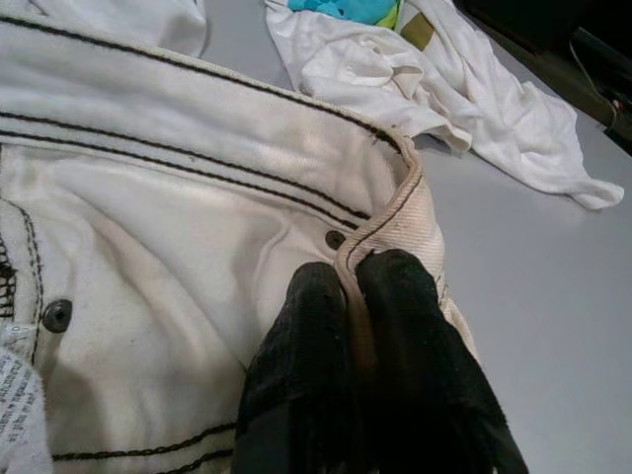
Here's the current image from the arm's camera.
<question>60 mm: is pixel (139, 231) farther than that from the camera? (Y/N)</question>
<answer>Y</answer>
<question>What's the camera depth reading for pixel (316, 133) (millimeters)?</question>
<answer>It's roughly 122 mm from the lens.</answer>
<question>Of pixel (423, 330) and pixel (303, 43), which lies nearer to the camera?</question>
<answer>pixel (423, 330)</answer>
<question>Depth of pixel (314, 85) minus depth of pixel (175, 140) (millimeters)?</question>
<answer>Around 125 mm deeper.</answer>
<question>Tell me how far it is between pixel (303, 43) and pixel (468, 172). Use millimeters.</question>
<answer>Just about 156 mm.</answer>
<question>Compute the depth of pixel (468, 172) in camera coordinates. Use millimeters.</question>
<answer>Roughly 307 mm from the viewpoint.</answer>
